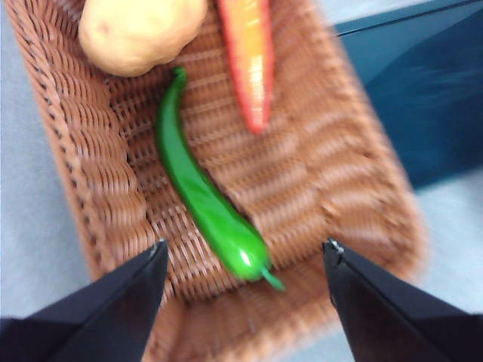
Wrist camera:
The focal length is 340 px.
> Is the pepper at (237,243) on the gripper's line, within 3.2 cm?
no
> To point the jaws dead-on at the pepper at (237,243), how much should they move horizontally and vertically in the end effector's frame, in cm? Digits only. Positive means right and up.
(-0.6, -4.4)
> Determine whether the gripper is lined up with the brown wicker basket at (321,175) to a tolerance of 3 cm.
no
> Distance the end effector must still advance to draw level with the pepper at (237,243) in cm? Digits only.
7.9
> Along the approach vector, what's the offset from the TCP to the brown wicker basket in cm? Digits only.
13.7
